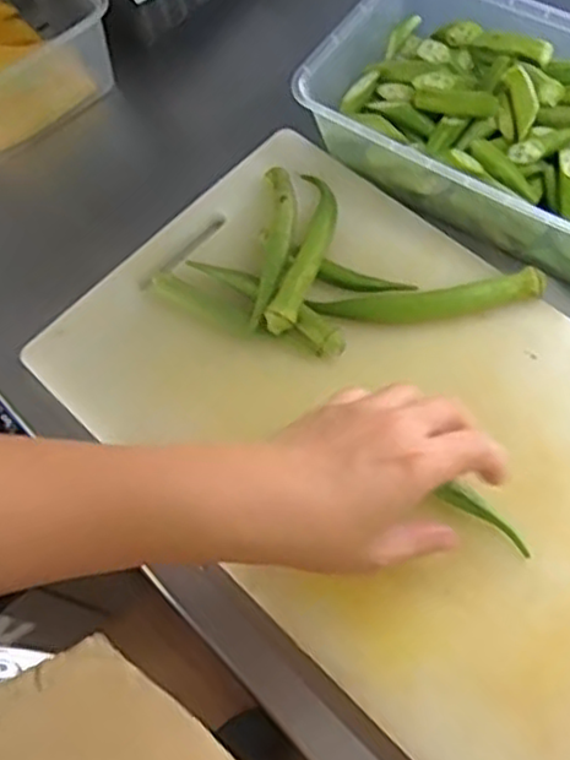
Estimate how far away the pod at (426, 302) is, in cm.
50.1
